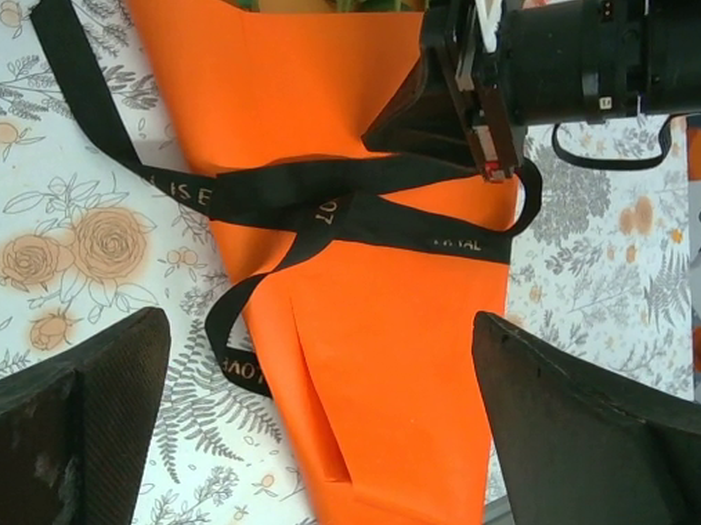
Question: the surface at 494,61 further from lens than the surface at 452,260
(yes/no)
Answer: no

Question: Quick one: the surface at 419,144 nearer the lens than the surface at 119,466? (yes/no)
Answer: no

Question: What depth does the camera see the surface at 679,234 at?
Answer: 726 millimeters

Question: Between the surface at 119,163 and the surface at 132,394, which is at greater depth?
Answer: the surface at 119,163

